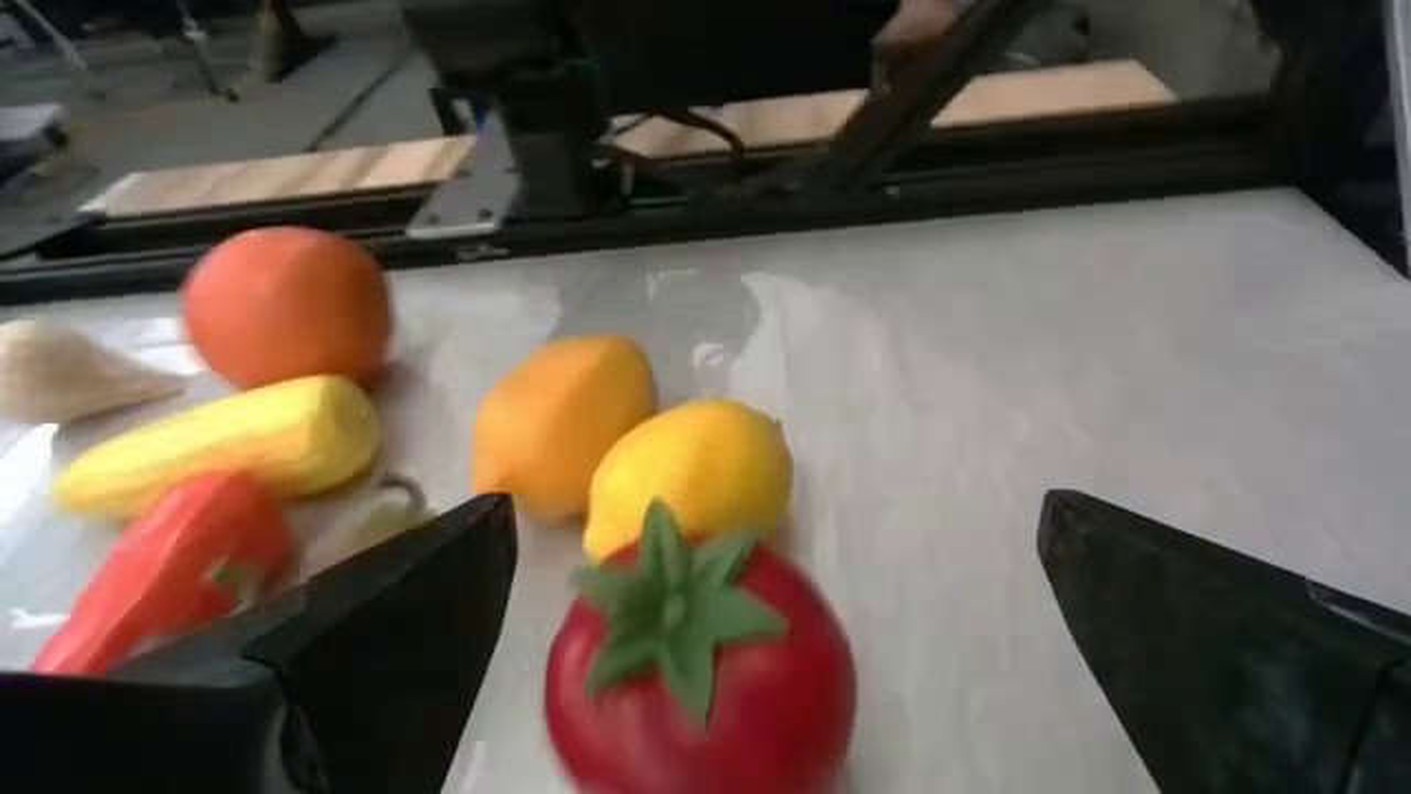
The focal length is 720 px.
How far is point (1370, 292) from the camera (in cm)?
27.5
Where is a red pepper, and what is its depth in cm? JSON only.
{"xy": [166, 561], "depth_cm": 20.3}
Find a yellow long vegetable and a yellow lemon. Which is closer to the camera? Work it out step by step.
Yellow long vegetable: pixel (223, 444), depth ≈ 24.3 cm
Yellow lemon: pixel (688, 468), depth ≈ 19.0 cm
Compare the depths: 19.0 < 24.3
Closer: yellow lemon
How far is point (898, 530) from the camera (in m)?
0.223
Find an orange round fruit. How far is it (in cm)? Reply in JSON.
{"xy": [289, 305], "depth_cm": 26.6}
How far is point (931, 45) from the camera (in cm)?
31.9
